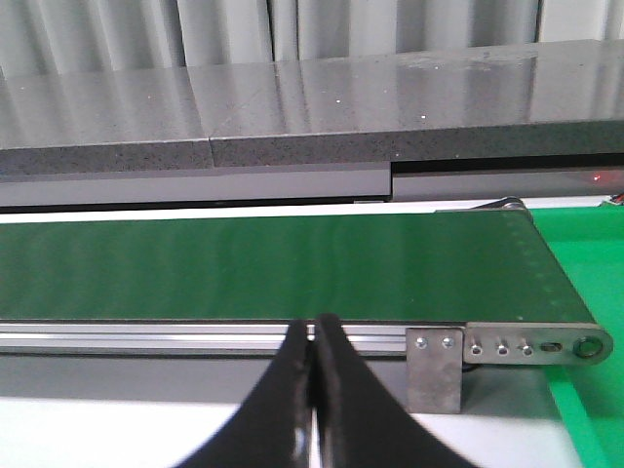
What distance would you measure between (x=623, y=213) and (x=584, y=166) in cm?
11.8

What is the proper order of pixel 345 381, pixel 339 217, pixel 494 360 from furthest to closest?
pixel 339 217 > pixel 494 360 > pixel 345 381

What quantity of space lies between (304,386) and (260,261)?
0.946ft

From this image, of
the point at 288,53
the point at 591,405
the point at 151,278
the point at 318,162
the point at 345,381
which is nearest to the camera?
the point at 345,381

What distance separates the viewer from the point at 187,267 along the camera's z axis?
37.0 cm

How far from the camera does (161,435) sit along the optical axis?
0.32 metres

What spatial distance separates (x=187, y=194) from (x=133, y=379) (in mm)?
315

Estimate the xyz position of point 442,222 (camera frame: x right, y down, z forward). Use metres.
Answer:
(0.111, 0.000, 0.399)

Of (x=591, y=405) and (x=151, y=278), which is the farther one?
(x=151, y=278)

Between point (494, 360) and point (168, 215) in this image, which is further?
point (168, 215)

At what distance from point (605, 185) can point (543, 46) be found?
55.1 centimetres

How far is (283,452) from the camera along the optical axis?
6.3cm

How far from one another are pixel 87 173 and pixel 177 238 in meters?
0.29

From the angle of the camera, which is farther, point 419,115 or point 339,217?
point 419,115

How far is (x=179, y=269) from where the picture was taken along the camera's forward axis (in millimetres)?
369

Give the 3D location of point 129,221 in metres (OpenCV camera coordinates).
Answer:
(-0.168, -0.001, 0.452)

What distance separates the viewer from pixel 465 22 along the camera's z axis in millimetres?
1060

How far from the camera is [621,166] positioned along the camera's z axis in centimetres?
56.5

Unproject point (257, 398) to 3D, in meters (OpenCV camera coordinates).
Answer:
(-0.008, 0.029, 0.079)

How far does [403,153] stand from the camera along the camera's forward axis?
57.0 cm

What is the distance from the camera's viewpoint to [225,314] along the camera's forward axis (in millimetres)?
314

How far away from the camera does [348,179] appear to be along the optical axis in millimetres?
606

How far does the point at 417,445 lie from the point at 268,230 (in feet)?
1.16
